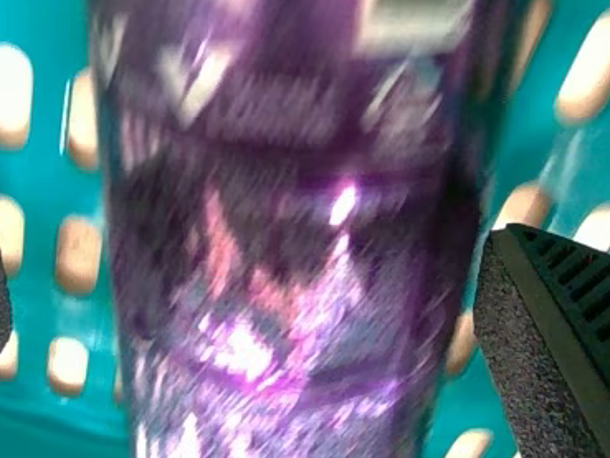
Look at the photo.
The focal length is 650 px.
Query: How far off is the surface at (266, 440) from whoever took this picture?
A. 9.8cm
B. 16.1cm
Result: A. 9.8cm
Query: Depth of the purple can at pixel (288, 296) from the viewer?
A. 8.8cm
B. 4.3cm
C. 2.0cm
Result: A. 8.8cm
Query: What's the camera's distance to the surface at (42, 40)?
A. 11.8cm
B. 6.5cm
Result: A. 11.8cm
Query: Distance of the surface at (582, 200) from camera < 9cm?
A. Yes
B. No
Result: B. No
